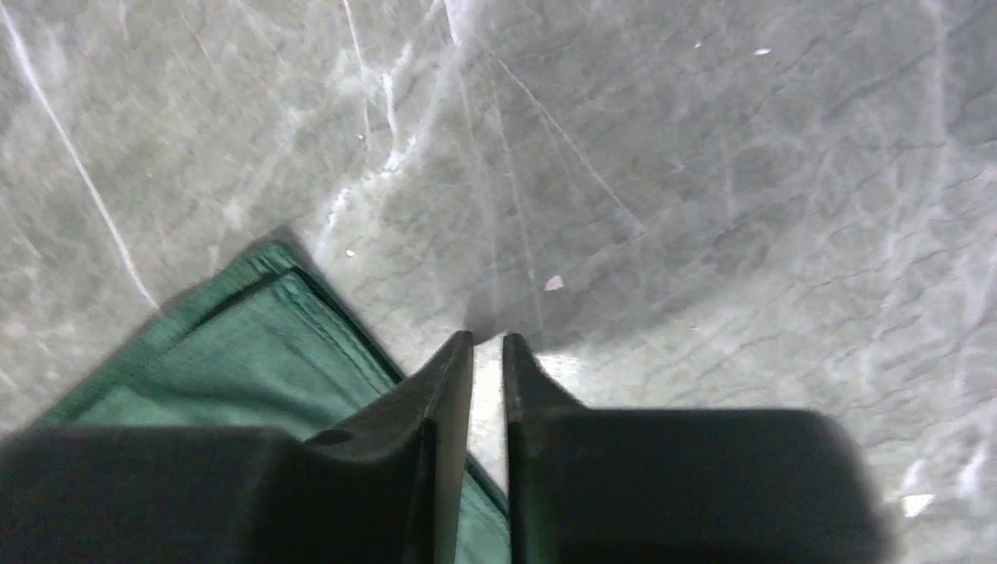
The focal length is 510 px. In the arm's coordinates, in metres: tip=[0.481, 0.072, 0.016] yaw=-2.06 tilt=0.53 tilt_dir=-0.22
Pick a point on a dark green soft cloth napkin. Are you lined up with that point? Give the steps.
Dark green soft cloth napkin: at (258, 357)
Where the gripper would land: (490, 337)
Gap right in the picture ≈ -0.074 m
Gap up in the picture ≈ -0.010 m
Picture right, in the arm's axes = (cos(yaw), sin(yaw)) = (cos(-2.06), sin(-2.06)) = (-0.470, -0.883)
Picture up, in the arm's axes = (-sin(yaw), cos(yaw)) = (0.883, -0.470)
Move = gap right × picture right + gap up × picture up = -0.074 × (-0.470, -0.883) + (-0.010) × (0.883, -0.470) = (0.026, 0.070) m
Goal = tip + move = (0.481, 0.072) + (0.026, 0.070) = (0.507, 0.142) m
Length of the move = √(0.026² + 0.070²) = 0.075 m
Lined up (within 0.02 m)? 0.075 ≥ 0.02, so no
